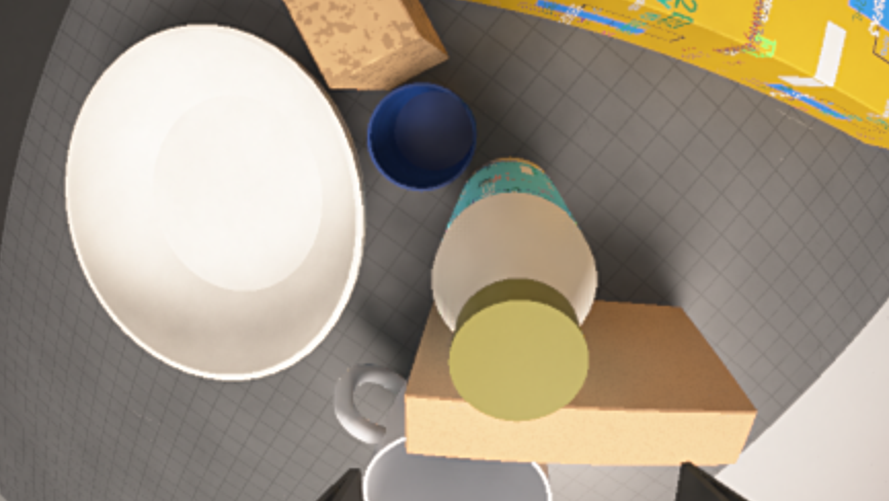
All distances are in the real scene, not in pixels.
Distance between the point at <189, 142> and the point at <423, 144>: 13.2 centimeters
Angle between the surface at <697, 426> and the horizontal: 0 deg
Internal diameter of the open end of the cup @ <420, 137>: 4.3 centimeters
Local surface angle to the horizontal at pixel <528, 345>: 0 deg
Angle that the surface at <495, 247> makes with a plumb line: 21 deg
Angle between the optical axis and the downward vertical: 18 deg
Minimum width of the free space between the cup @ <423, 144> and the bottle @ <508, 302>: 0.6 centimeters
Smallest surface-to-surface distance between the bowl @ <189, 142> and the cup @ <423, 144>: 0.6 centimeters
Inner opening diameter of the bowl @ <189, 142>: 17.2 centimeters
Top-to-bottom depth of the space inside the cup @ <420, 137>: 4.1 centimeters
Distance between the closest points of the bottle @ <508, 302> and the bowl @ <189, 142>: 3.8 centimeters
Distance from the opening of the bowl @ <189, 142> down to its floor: 4.3 centimeters
